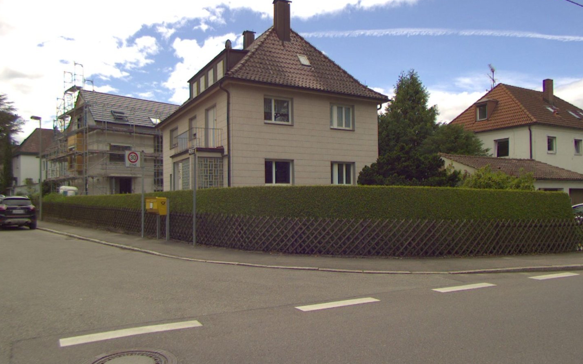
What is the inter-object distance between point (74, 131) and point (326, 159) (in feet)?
87.7

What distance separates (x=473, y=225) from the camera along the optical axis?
11567 millimetres

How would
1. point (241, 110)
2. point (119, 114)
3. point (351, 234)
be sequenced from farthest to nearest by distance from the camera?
point (119, 114)
point (241, 110)
point (351, 234)

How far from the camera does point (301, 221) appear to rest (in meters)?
11.0

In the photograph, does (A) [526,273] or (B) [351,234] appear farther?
(B) [351,234]

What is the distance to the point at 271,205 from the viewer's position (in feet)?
37.0

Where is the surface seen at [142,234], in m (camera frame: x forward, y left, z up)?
(14.61, 5.58, -1.87)

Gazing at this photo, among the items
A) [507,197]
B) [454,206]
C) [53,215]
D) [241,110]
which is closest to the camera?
[454,206]

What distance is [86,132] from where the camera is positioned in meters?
35.7

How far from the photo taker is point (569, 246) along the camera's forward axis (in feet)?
41.2

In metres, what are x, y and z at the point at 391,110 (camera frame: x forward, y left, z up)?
(31.67, -7.58, 5.30)

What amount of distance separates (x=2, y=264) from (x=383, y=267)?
29.0 feet

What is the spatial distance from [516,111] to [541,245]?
73.4 feet

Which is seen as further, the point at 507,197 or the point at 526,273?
the point at 507,197

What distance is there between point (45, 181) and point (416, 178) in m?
39.9

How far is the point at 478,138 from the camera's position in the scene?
33.1m

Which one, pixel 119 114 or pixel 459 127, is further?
pixel 119 114

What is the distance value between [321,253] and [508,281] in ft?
14.0

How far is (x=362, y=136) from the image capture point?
21431mm

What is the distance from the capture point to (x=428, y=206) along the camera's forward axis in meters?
11.2

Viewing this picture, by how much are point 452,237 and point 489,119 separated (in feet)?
81.8

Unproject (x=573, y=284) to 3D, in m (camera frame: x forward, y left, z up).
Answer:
(7.87, -5.22, -1.84)

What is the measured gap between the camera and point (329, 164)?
20.6 meters
